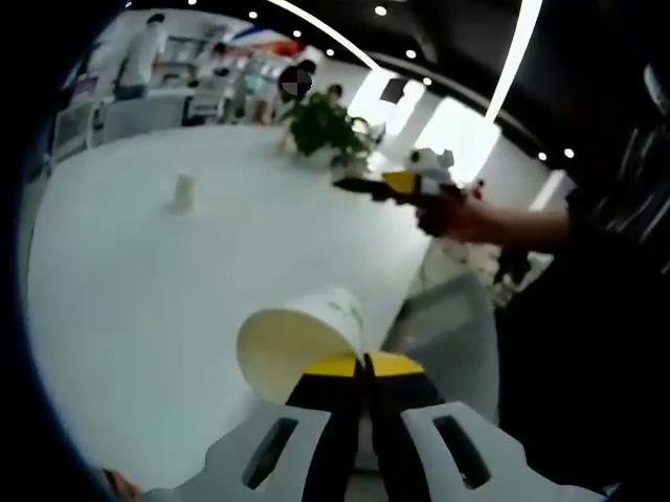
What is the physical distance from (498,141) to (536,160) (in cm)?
110.6

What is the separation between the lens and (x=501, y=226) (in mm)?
325

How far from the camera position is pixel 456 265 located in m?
2.845

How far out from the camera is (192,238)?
32.7 centimetres

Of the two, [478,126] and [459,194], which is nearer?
[459,194]

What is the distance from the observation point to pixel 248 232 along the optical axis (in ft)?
1.351

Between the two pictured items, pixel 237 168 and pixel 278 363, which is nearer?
pixel 278 363

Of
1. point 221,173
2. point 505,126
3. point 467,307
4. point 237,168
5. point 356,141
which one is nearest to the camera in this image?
point 467,307

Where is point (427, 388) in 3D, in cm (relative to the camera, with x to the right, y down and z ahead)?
(2.9, 5.4, 7.7)

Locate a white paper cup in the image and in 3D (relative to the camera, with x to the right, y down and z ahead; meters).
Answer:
[298, 340], at (-0.029, 0.041, 0.102)

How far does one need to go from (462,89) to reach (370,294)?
16.960 ft

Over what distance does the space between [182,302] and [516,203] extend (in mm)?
6017

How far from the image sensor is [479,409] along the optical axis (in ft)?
0.581

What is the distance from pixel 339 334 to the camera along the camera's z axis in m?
0.101

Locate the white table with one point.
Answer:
(157, 293)

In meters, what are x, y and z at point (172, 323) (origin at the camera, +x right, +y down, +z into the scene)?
(-0.249, 0.089, 0.212)

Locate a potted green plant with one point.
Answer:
[325,126]

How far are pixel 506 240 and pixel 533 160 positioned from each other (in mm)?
5765

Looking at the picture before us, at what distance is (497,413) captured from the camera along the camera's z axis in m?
0.163

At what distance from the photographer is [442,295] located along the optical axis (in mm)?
426
